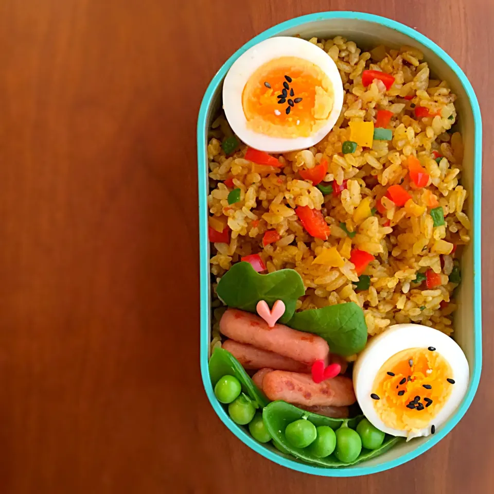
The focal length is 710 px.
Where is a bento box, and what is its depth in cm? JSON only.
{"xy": [471, 181], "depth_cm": 27.4}
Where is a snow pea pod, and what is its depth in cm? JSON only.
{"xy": [293, 413], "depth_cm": 26.1}
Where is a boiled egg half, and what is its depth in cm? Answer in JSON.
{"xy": [282, 95], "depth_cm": 26.5}
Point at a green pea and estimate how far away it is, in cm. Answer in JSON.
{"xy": [347, 444], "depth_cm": 26.0}
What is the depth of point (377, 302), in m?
0.275
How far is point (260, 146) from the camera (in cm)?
27.0
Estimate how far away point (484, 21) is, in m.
0.302
